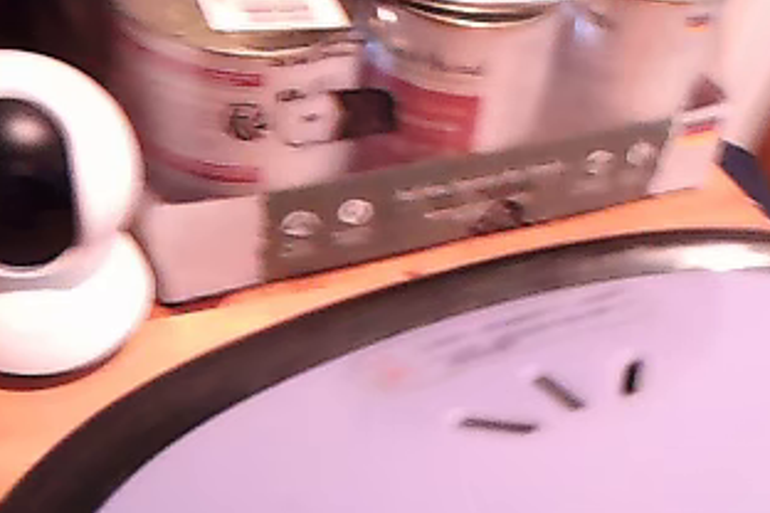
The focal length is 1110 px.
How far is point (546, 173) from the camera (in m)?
0.547
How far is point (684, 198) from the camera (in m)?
0.619
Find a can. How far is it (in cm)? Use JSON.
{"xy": [250, 109], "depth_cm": 43.5}
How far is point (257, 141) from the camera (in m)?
0.445
